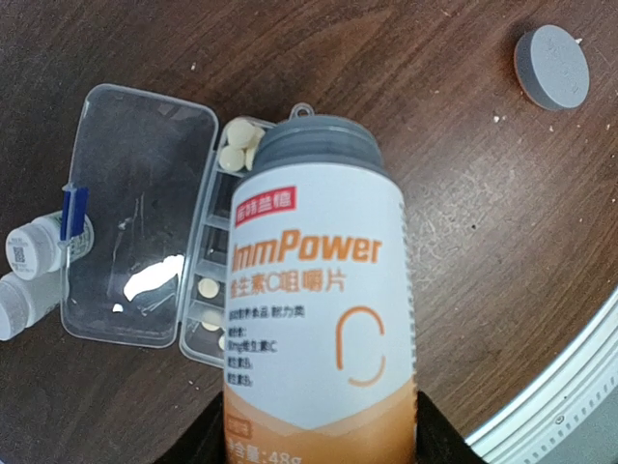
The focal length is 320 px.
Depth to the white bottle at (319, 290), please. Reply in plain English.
The white bottle at (319, 290) is at a depth of 6.6cm.
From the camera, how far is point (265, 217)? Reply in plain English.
The range from the camera to point (265, 217) is 7.5cm.
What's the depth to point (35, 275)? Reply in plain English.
The depth of point (35, 275) is 11.4cm.
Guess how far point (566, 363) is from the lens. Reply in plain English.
Point (566, 363) appears at a camera distance of 20.5cm.
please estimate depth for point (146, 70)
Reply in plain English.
The scene depth at point (146, 70) is 14.0cm.
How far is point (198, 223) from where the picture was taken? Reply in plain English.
The scene depth at point (198, 223) is 15.3cm.
